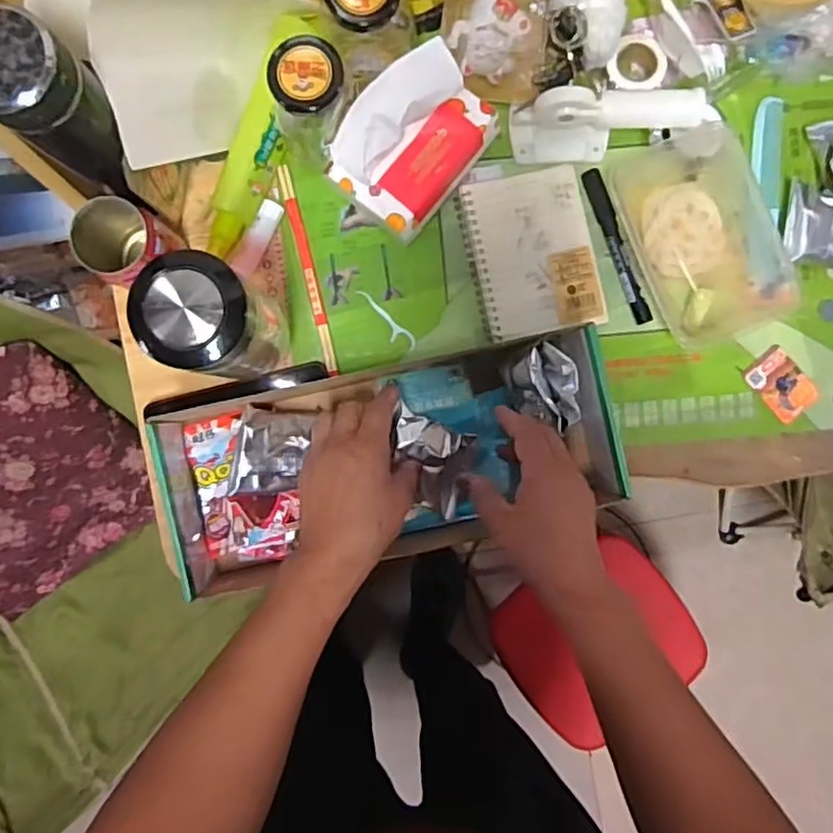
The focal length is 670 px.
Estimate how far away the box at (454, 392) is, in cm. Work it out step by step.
Edge pixels: (164, 500), (614, 413)
Actual size across the line of sight ~ 38.1 cm
Size in pixels = sqrt((614 - 164)**2 + (500 - 413)**2) = 458 px
Distance = focal length * actual size / size in pixels = 670 * 38.1 / 458 = 55.7 cm
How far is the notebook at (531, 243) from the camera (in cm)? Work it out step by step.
Edge pixels: (513, 175), (549, 332)
Actual size across the line of sight ~ 14.0 cm
Size in pixels = sqrt((549 - 513)**2 + (332 - 175)**2) = 161 px
Distance = focal length * actual size / size in pixels = 670 * 14.0 / 161 = 58.3 cm
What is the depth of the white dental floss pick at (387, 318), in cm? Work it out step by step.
Edge pixels: (355, 293), (415, 346)
Actual size across the line of sight ~ 7.1 cm
Size in pixels = sqrt((415 - 355)**2 + (346 - 293)**2) = 80 px
Distance = focal length * actual size / size in pixels = 670 * 7.1 / 80 = 59.5 cm
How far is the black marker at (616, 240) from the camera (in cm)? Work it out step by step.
Edge pixels: (587, 169), (646, 323)
Actual size across the line of sight ~ 14.2 cm
Size in pixels = sqrt((646 - 587)**2 + (323 - 169)**2) = 165 px
Distance = focal length * actual size / size in pixels = 670 * 14.2 / 165 = 57.7 cm
